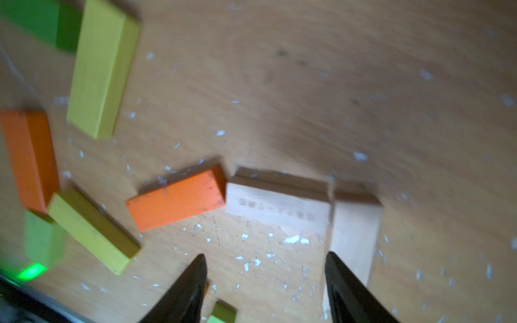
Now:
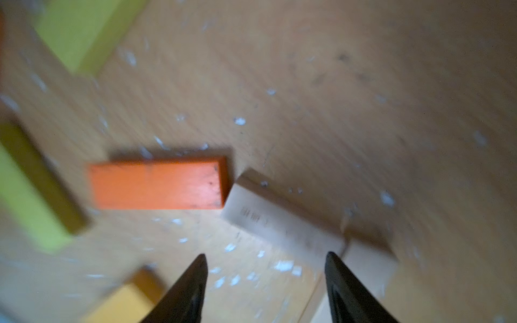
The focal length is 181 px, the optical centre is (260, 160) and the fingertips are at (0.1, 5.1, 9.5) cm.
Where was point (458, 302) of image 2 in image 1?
[460, 228]
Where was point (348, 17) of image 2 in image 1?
[276, 20]
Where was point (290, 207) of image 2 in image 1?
[278, 189]
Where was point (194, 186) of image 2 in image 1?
[200, 193]
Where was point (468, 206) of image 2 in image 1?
[437, 138]
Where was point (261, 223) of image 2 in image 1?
[259, 209]
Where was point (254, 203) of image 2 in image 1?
[247, 194]
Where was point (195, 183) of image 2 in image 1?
[200, 191]
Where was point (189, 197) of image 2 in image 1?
[199, 204]
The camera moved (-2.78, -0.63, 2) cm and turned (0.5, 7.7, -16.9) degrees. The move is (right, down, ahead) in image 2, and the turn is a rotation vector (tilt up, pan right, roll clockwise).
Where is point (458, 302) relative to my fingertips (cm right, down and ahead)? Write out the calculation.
In image 1: (460, 228)
Lens distortion: small
Without the rotation = (460, 228) rotated by (-0.5, -7.7, 16.9) degrees = (390, 268)
Parallax in x = 390 - 458 = -68 px
Pixels from centre = 390 - 260 = 130 px
Depth = (focal length * move right - pixels from centre * move ahead) / parallax = (181 * (-2.78) - 130 * 2) / (-68) = (-503.18 - 260) / (-68) = -763.18 / (-68) = 11.2 cm
Right of the camera ≈ 12.3 cm
Down from the camera ≈ 8.3 cm
From the fingertips = (right, down, depth) - fingertips = (12.3, 8.3, 11.2) - (0.1, 5.1, 9.5) = (12.2, 3.2, 1.7) cm
Would the fingertips close on that exact spot? no
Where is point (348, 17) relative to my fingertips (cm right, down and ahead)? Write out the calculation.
In image 1: (276, 20)
Lens distortion: small
Without the rotation = (276, 20) rotated by (-0.5, -7.7, 16.9) degrees = (291, 32)
Parallax in x = 291 - 348 = -57 px
Pixels from centre = 291 - 260 = 31 px
Depth = (focal length * move right - pixels from centre * move ahead) / parallax = (181 * (-2.78) - 31 * 2) / (-57) = (-503.18 - 62) / (-57) = -565.18 / (-57) = 9.9 cm
Right of the camera ≈ 4.8 cm
Down from the camera ≈ -7.3 cm
From the fingertips = (right, down, depth) - fingertips = (4.8, -7.3, 9.9) - (0.1, 5.1, 9.5) = (4.7, -12.4, 0.4) cm
Would the fingertips close on that exact spot? no
